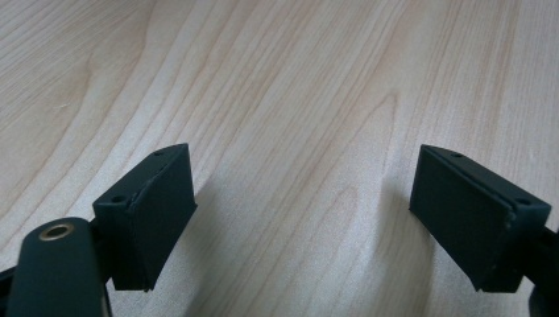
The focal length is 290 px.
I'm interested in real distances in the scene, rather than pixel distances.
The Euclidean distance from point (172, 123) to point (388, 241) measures 9 centimeters.
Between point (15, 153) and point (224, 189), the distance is 9 centimeters.
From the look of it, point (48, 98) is 12 centimeters from the camera.
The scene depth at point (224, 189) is 11 centimeters.
